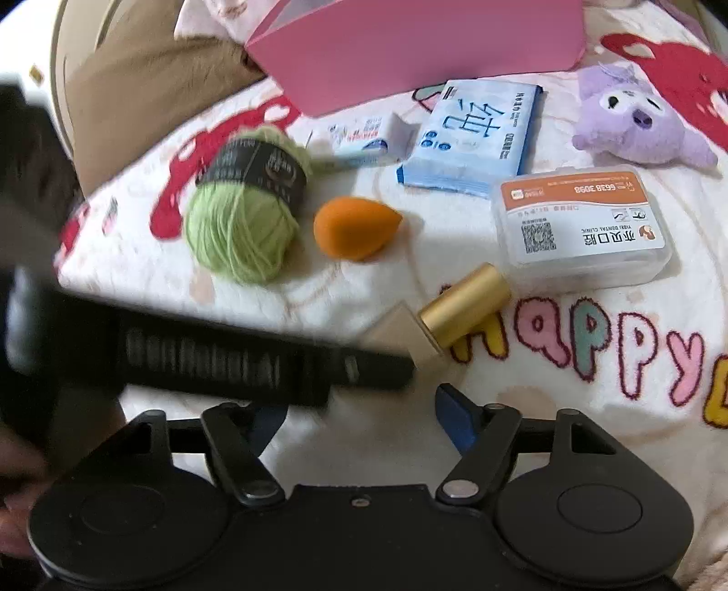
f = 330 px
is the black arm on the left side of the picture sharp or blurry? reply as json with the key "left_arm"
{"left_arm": "blurry"}
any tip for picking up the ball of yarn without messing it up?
grip gently, don't snag the strands
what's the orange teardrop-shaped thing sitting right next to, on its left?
the green yarn
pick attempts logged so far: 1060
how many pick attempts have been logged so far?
1060 pick attempts
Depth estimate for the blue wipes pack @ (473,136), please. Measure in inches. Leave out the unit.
7.5
